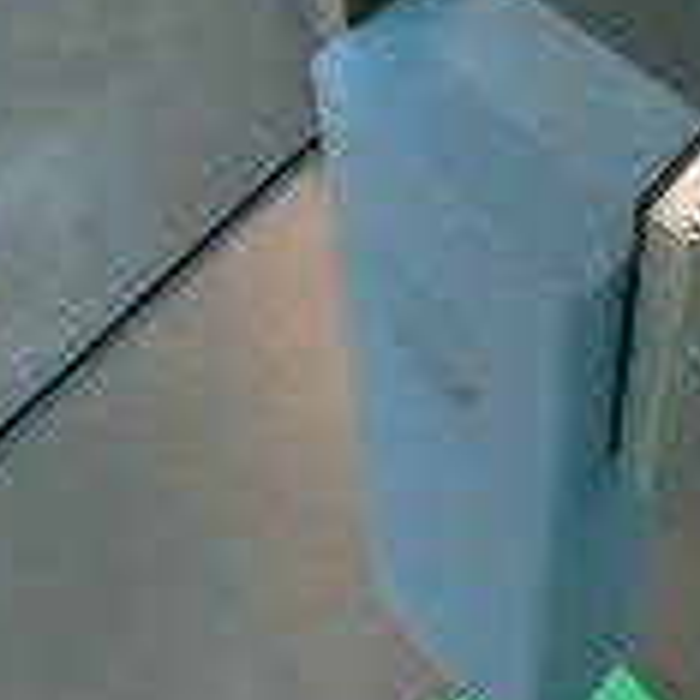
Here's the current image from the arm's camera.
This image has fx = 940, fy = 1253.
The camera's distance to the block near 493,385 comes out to 135 mm.
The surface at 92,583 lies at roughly 468 mm from the camera.
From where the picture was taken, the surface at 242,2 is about 584 mm away.
